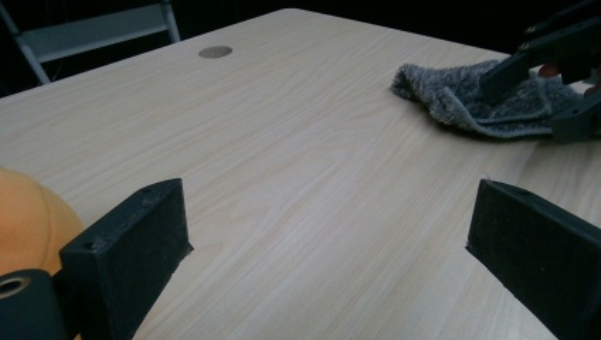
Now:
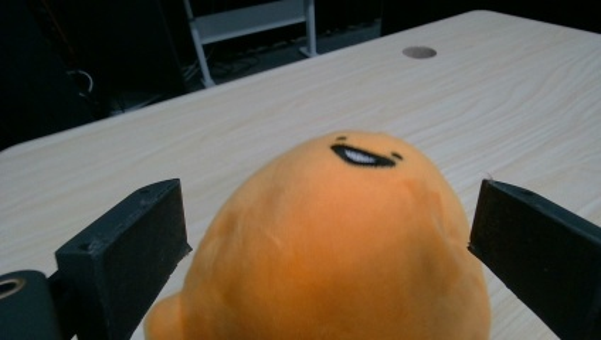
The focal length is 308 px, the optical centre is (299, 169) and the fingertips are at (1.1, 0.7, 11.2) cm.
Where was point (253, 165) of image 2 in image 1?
out of view
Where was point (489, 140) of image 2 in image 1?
[246, 133]
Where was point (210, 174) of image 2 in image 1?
out of view
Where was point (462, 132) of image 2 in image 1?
[224, 128]
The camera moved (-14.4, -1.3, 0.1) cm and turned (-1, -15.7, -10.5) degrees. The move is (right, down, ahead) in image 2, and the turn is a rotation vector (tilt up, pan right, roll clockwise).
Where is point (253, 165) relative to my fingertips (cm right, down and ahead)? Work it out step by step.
Same point in image 1: out of view, so can't triangulate
Depth by eye ≈ 29.3 cm
Right of the camera = (x − centre x) × depth / focal length = (253 − 299) × 29.3 / 308 = -4.4 cm
Down from the camera = (y − centre y) × depth / focal length = (165 − 169) × 29.3 / 308 = -0.4 cm
From the fingertips = (right, down, depth) − fingertips = (-4.4, -0.4, 29.3) − (1.1, 0.7, 11.2) = (-5.5, -1.1, 18.1) cm
Would the fingertips close on that exact spot? no
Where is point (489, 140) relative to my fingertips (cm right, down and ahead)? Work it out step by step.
Same point in image 1: (246, 133)
Lens distortion: small
With the camera's turn undone = (246, 133) rotated by (1, 15.7, 10.5) degrees = (338, 126)
Parallax in x = 338 − 489 = -151 px
Pixels from centre = 338 − 299 = 39 px
Depth = (focal length × move right − pixels from centre × move ahead) / parallax = (308 × (-14.4) − 39 × 0.1) / (-151) = (-4435.2 − 3.9) / (-151) = -4439.1 / (-151) = 29.4 cm
Right of the camera ≈ 18.4 cm
Down from the camera ≈ -2.8 cm
From the fingertips = (right, down, depth) − fingertips = (18.4, -2.8, 29.4) − (1.1, 0.7, 11.2) = (17.3, -3.5, 18.2) cm
Would the fingertips close on that exact spot? no
